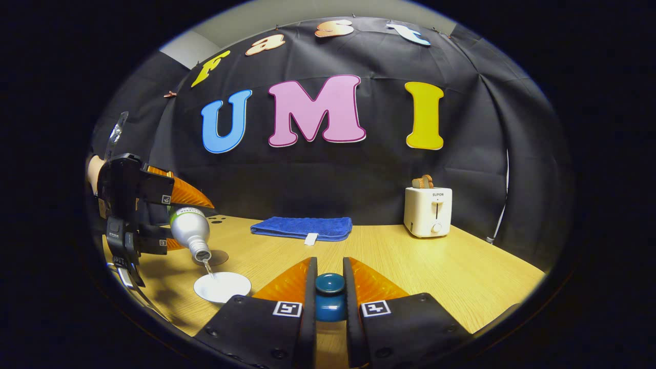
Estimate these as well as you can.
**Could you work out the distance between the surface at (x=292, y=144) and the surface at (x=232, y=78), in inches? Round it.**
23

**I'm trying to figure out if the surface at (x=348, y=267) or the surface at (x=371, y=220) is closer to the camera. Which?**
surface at (x=348, y=267)

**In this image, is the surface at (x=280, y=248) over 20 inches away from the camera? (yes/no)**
no

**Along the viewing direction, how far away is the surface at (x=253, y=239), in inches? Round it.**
19

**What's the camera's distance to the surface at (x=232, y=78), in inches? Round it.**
21

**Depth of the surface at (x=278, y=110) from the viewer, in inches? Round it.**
22

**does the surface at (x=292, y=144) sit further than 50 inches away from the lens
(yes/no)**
no

